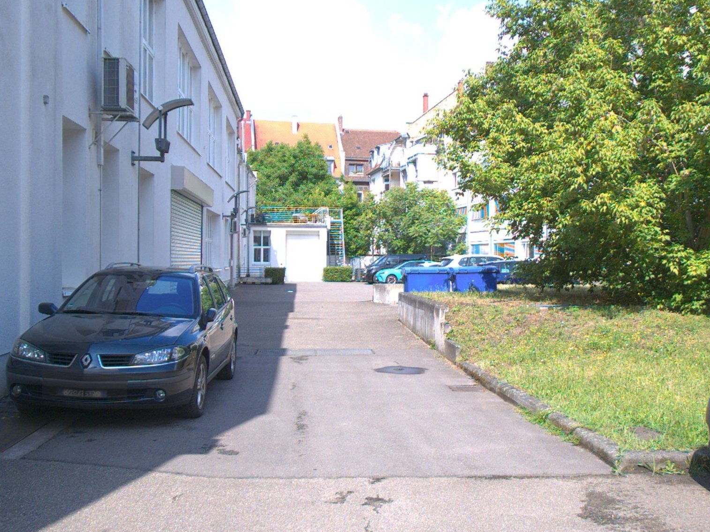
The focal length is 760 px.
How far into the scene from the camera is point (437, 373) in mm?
11522

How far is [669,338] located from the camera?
1130 cm

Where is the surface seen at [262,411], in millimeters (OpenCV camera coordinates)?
(-1002, 1503, 8224)

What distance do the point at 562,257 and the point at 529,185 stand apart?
3.61 metres

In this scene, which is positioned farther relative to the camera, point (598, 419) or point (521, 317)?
point (521, 317)

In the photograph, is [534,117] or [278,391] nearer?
[278,391]

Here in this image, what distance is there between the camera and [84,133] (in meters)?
11.3

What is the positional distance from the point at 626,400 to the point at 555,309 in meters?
5.84

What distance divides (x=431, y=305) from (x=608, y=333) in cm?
391

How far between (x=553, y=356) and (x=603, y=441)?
4941 millimetres

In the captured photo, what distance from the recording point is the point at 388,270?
1870 inches

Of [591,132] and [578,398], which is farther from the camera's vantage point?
[591,132]

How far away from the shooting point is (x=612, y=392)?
8.47 meters

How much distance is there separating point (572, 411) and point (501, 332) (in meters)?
5.53

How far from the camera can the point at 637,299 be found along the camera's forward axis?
568 inches

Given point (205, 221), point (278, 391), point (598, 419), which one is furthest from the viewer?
point (205, 221)

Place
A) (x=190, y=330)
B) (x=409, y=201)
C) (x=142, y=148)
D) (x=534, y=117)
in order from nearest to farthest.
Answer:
(x=190, y=330)
(x=142, y=148)
(x=534, y=117)
(x=409, y=201)

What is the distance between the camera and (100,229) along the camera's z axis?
1189cm

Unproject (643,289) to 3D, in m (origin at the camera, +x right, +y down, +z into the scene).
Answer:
(5.64, 0.43, 14.69)

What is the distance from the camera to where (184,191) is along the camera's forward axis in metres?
19.9

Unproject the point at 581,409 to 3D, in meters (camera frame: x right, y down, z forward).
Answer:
(2.28, 1.38, 7.58)

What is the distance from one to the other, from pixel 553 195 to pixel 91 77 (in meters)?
8.64

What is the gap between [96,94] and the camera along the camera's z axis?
457 inches
